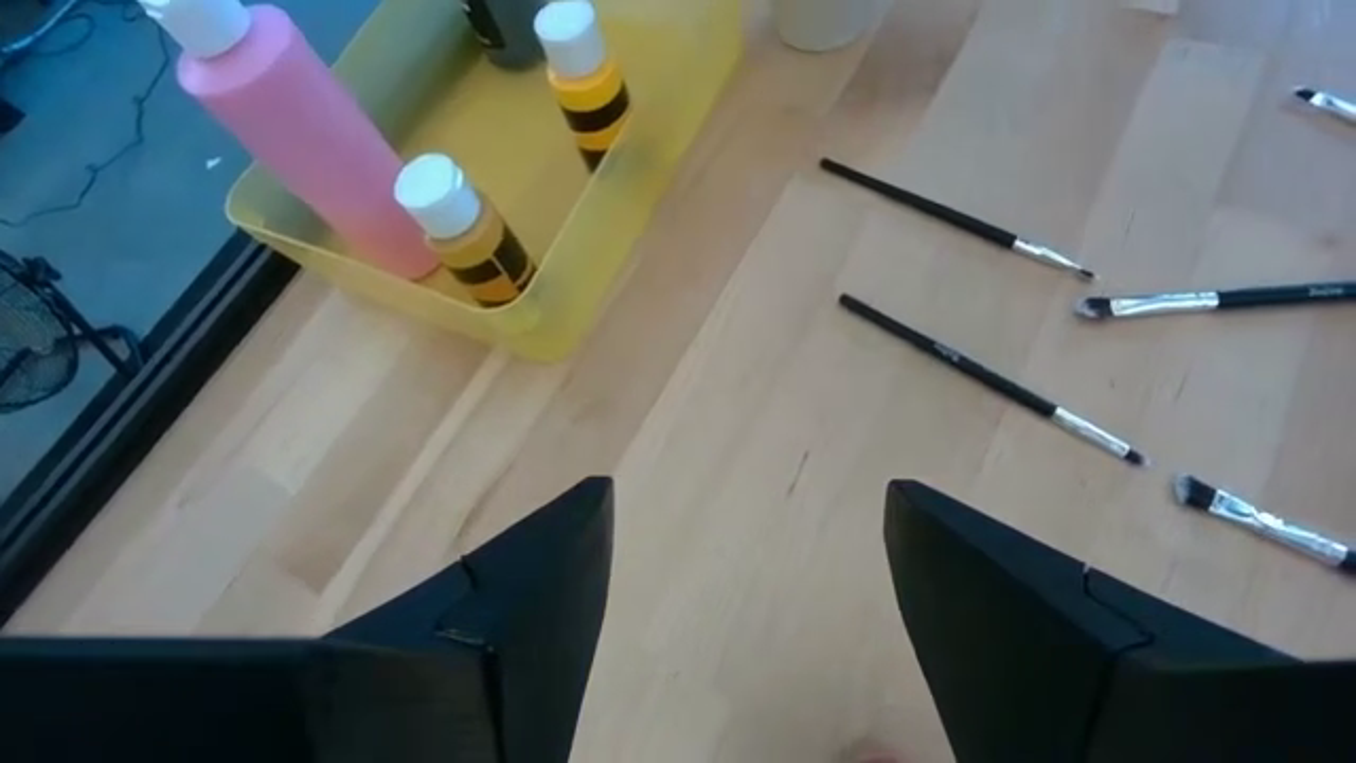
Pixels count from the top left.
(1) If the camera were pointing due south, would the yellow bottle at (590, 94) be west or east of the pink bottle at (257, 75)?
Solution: west
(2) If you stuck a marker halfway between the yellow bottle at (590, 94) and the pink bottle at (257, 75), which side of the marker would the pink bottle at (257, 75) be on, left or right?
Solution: left
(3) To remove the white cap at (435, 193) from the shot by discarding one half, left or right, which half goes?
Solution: left
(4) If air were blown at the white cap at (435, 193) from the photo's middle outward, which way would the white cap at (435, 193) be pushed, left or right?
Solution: left
